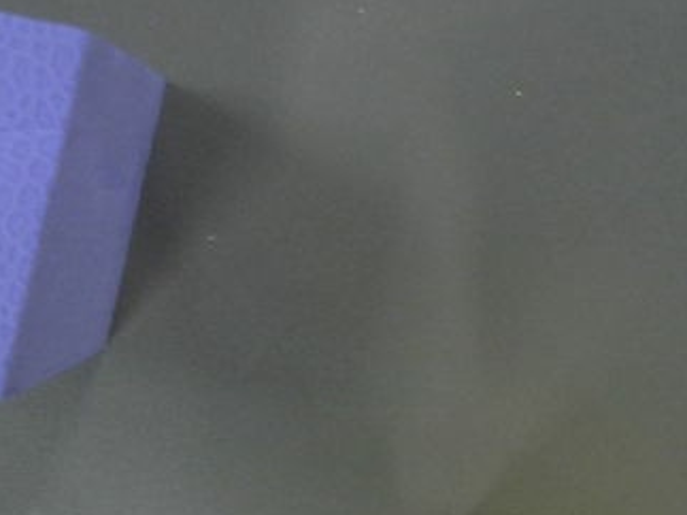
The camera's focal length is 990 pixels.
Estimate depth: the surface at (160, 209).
approx. 0.222 m
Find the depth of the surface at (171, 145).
approx. 0.221 m
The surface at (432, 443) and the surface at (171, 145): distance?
approx. 0.088 m
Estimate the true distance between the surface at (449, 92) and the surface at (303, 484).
approx. 0.093 m
